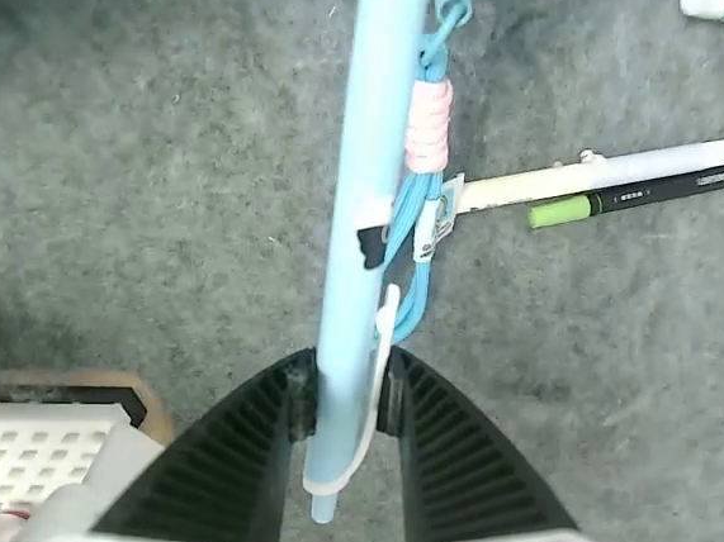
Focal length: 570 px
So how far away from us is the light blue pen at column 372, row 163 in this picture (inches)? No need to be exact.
4 inches
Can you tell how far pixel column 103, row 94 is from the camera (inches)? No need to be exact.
8 inches
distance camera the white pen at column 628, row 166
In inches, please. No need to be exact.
10 inches
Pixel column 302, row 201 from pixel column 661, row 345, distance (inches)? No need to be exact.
7 inches
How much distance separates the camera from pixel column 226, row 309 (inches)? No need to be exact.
9 inches
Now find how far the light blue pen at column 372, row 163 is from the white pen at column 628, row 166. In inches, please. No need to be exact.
7 inches
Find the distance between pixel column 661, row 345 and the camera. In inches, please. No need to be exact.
11 inches
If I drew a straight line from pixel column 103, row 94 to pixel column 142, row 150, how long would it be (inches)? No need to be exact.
1 inch
